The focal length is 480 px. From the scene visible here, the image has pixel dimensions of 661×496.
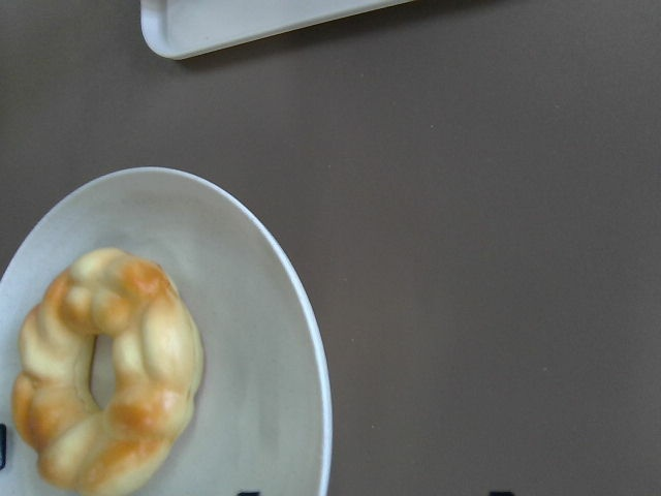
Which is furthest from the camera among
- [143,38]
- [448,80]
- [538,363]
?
[143,38]

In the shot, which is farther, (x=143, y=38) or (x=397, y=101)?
(x=143, y=38)

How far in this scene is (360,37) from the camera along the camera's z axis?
0.305 meters

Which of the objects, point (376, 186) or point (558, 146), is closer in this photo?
point (558, 146)

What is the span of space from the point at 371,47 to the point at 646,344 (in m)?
0.229

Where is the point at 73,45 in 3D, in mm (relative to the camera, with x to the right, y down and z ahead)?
(-218, -169, 402)

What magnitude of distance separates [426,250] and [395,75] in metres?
0.110

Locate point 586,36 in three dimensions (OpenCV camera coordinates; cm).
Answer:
(13.7, -11.3, 25.6)

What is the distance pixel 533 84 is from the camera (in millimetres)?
265

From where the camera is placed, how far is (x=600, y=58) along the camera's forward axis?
0.831ft

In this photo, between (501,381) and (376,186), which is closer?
(501,381)

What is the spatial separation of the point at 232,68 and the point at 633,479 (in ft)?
1.137

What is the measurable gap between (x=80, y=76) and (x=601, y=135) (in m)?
0.391

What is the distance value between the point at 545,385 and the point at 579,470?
4.6cm

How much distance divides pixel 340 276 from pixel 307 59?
0.146 meters

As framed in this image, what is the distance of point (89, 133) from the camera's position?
0.391 meters

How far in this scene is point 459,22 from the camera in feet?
0.924

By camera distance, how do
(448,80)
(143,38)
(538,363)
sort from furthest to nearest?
(143,38)
(448,80)
(538,363)

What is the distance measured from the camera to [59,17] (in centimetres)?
41.0

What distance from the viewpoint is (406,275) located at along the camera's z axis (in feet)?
0.946

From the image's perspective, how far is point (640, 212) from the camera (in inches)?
9.60

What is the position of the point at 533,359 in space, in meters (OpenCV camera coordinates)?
(0.110, 0.061, 0.260)

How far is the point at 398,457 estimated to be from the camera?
286mm
